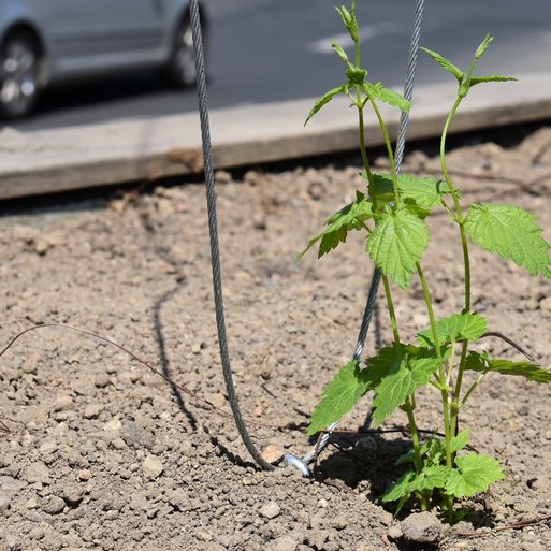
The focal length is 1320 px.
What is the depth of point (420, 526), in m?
3.305
